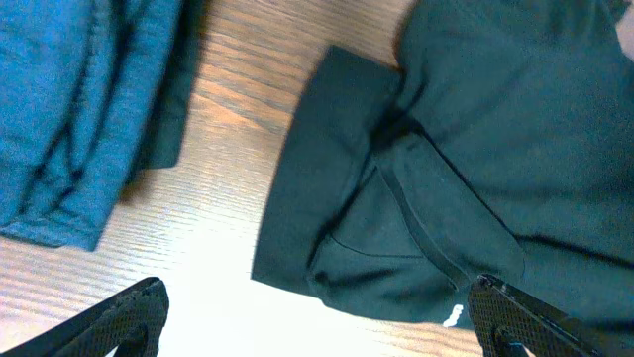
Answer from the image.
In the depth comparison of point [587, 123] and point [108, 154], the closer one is point [108, 154].
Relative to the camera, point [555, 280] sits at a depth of 12.4 in.
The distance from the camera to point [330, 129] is 11.0 in.
